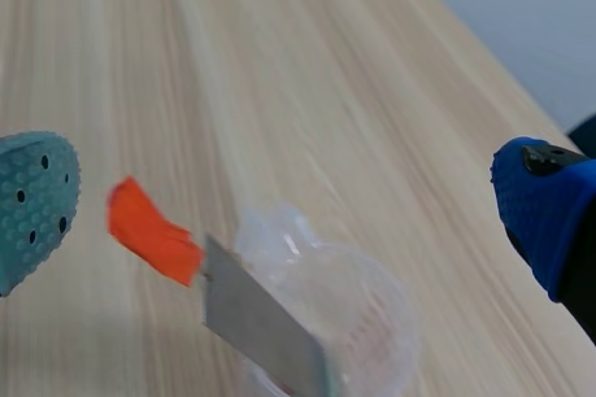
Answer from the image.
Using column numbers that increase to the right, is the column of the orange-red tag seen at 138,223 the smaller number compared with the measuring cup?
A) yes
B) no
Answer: A
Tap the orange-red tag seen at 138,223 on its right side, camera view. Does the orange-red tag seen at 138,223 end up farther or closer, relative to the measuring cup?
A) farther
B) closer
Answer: A
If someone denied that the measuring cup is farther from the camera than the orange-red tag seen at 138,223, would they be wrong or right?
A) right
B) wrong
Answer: B
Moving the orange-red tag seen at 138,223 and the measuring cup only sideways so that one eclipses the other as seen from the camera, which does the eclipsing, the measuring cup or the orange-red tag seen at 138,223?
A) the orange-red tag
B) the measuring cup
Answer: A
